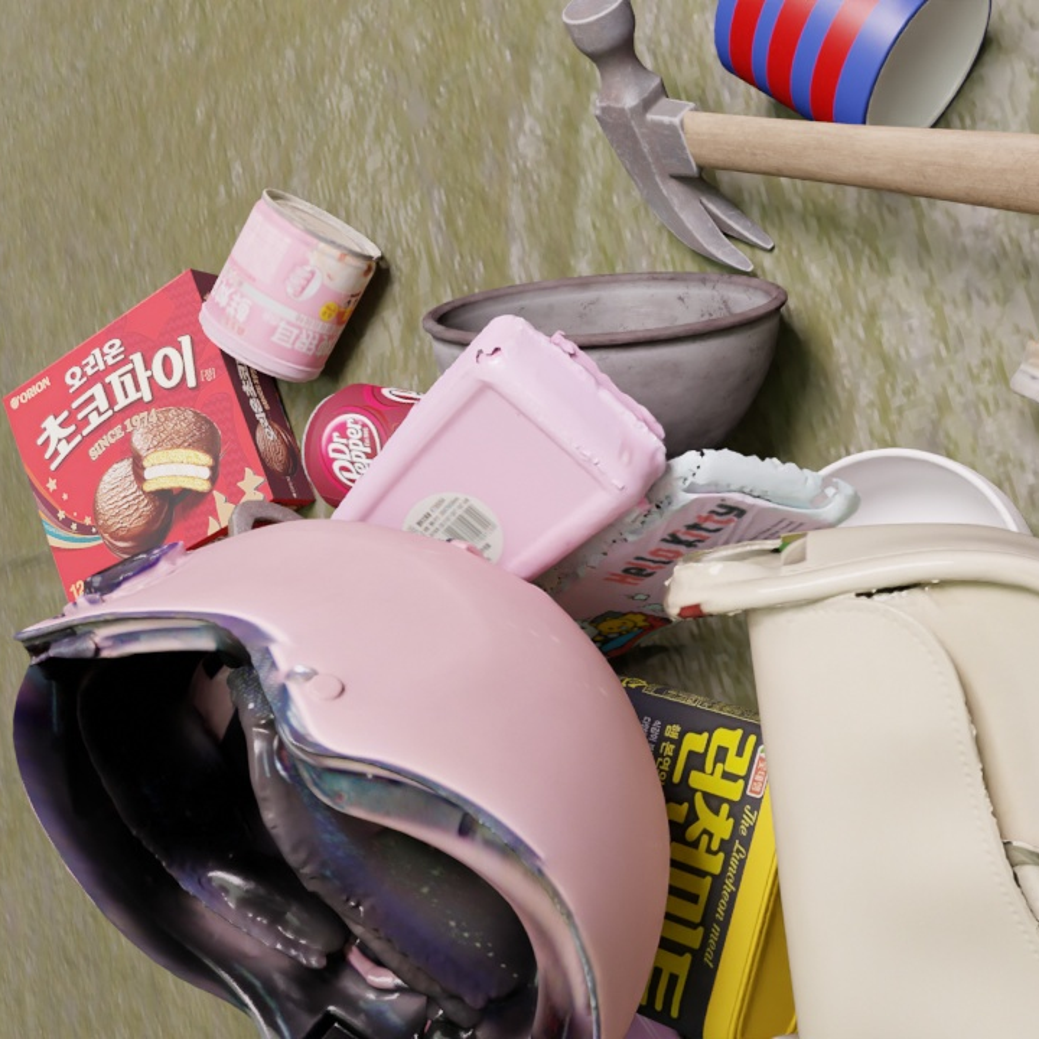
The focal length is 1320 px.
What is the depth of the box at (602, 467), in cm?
50.0
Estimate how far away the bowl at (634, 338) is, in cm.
54.0
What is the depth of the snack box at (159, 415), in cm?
72.7
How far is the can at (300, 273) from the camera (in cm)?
66.9
